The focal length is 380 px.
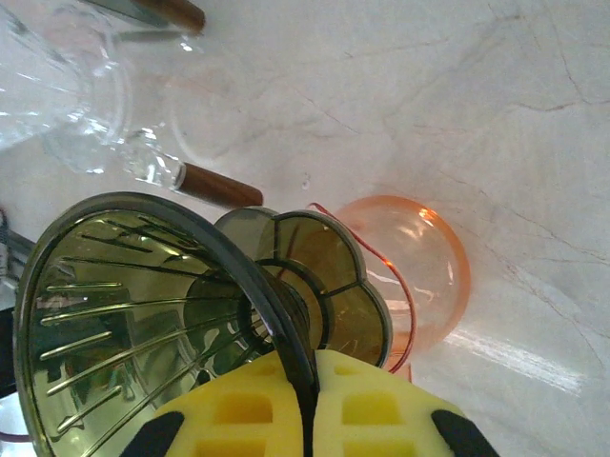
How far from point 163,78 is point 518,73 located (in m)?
0.28

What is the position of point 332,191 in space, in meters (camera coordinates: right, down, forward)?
(0.023, -0.027, 0.270)

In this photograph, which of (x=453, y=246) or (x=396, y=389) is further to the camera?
(x=453, y=246)

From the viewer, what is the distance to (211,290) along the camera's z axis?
151 millimetres

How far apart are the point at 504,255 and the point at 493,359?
66 mm

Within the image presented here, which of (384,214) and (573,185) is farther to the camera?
(384,214)

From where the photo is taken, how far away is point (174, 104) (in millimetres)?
337

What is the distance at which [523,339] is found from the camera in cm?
22.0

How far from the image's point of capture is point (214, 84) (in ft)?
1.02

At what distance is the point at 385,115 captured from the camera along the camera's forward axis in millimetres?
243

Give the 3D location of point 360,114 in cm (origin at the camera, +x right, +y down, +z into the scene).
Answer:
(4.0, -7.7, 25.1)

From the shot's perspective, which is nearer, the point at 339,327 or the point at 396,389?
the point at 396,389

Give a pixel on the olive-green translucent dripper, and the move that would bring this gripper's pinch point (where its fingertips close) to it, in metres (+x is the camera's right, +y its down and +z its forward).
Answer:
[142,304], offset (-0.061, -0.007, 0.047)

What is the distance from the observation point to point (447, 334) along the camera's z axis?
24.3cm

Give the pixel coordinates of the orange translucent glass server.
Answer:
(424, 267)

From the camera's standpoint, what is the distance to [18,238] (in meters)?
0.52

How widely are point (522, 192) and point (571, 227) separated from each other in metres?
0.03

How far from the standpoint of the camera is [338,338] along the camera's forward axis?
0.14 metres

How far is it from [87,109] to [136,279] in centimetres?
33.9
